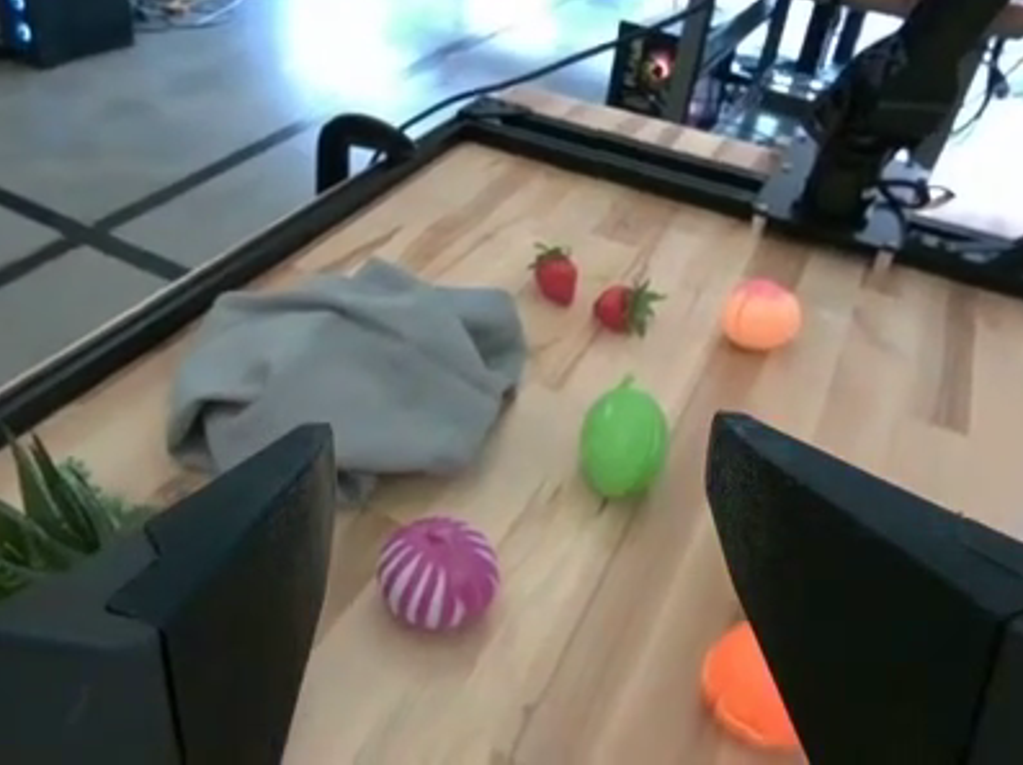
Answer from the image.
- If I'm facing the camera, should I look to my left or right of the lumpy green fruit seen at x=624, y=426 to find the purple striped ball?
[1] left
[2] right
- [2]
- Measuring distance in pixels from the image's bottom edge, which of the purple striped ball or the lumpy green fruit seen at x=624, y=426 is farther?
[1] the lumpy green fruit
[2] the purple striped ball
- [1]
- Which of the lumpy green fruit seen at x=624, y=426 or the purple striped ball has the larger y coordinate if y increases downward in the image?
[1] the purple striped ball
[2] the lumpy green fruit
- [1]
